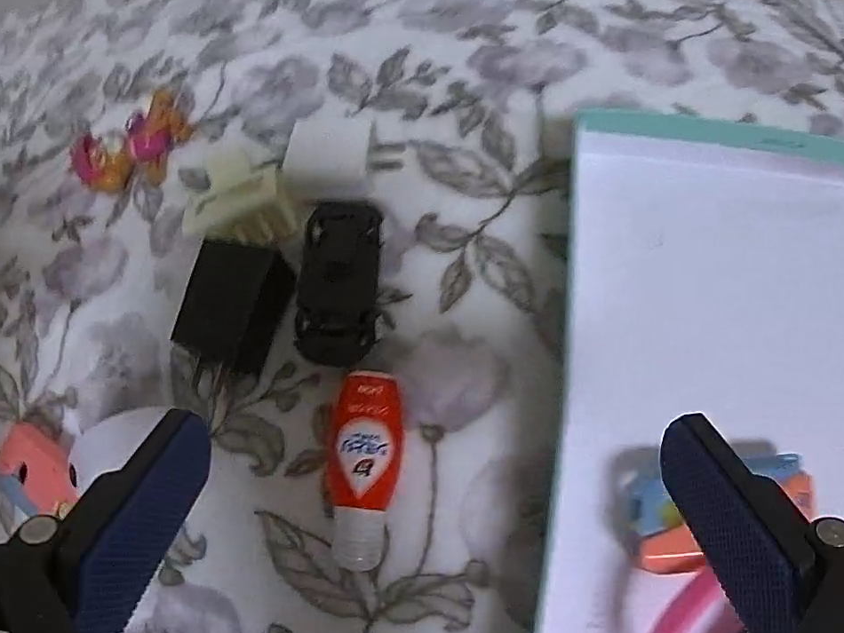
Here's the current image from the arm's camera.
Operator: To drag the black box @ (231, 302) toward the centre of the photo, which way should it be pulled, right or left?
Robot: Right.
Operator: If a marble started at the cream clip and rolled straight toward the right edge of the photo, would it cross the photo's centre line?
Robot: Yes.
